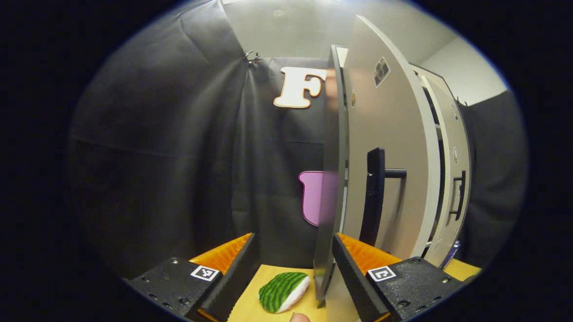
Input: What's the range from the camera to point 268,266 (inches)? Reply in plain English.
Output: The camera is separated from point 268,266 by 25.0in.
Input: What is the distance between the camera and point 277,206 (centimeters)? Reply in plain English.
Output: The z-distance from the camera to point 277,206 is 66.9cm.
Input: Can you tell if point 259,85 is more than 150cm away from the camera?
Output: No
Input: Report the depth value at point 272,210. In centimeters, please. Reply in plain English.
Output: Seen from the camera, point 272,210 lies at a depth of 66.9cm.
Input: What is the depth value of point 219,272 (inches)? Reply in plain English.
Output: Measured from the camera, point 219,272 is 2.4in away.
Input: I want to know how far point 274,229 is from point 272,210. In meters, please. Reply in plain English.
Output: A straight line from point 274,229 to point 272,210 would be 0.111m long.
